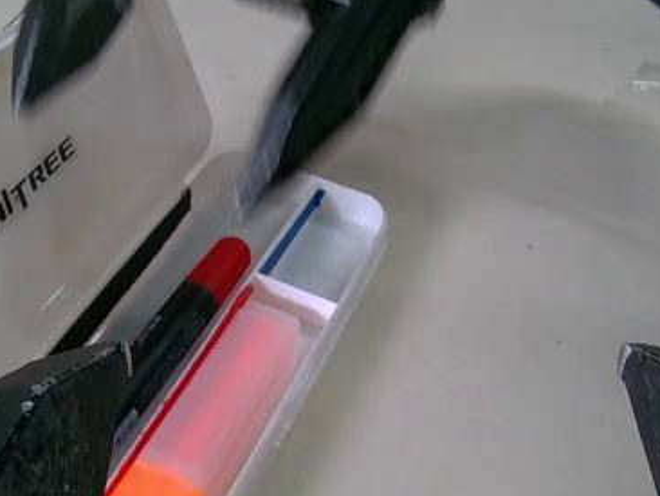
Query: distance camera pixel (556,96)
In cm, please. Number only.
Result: 40.0
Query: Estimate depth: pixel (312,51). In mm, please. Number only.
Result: 178
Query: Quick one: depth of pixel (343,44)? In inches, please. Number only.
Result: 7.1
